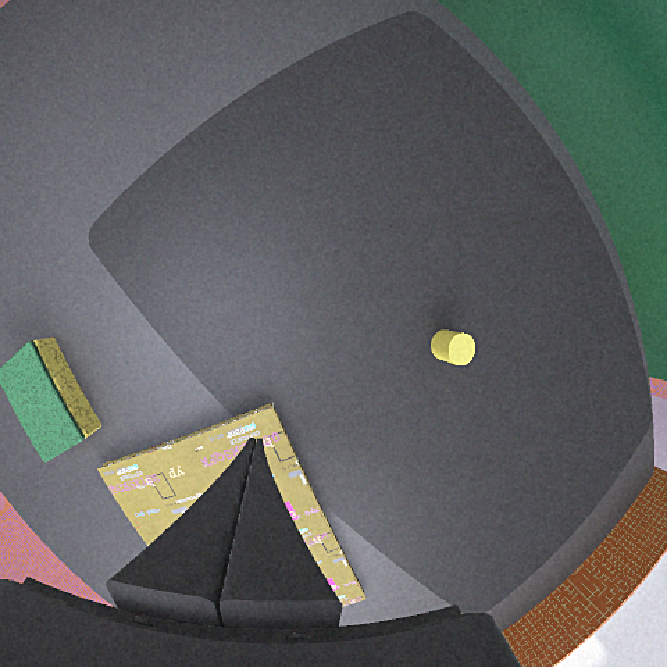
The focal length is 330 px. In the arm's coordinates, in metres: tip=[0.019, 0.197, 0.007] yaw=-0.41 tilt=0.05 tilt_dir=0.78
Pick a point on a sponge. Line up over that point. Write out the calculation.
Sponge: pixel (47, 398)
Going straight down, the gripper lands at: (262, 401)
Error right in the image ≈ -0.161 m
Error up in the image ≈ 0.005 m
Image right, in the arm's axes = (cos(yaw), sin(yaw)) = (cos(-0.41), sin(-0.41)) = (0.917, -0.399)
Image up, in the arm's axes = (-sin(yaw), cos(yaw)) = (0.399, 0.917)
Move = error right × image right + error up × image up = -0.161 × (0.917, -0.399) + 0.005 × (0.399, 0.917) = (-0.146, 0.069) m
New position = tip + move = (0.019, 0.197) + (-0.146, 0.069) = (-0.127, 0.266) m
Length of the move = √((-0.146)² + 0.069²) = 0.161 m
Lined up before moving (within 0.02 m)? 0.161 ≥ 0.02, so no
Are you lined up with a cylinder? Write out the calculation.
Cylinder: pixel (453, 346)
Going straight down, the gripper lands at: (262, 401)
Error right in the image ≈ 0.133 m
Error up in the image ≈ 0.043 m
Image right, in the arm's axes = (cos(yaw), sin(yaw)) = (cos(-0.41), sin(-0.41)) = (0.917, -0.399)
Image up, in the arm's axes = (-sin(yaw), cos(yaw)) = (0.399, 0.917)
Move = error right × image right + error up × image up = 0.133 × (0.917, -0.399) + 0.043 × (0.399, 0.917) = (0.139, -0.014) m
New position = tip + move = (0.019, 0.197) + (0.139, -0.014) = (0.158, 0.183) m
Length of the move = √(0.139² + (-0.014)²) = 0.140 m
Lined up (within 0.02 m)? 0.140 ≥ 0.02, so no
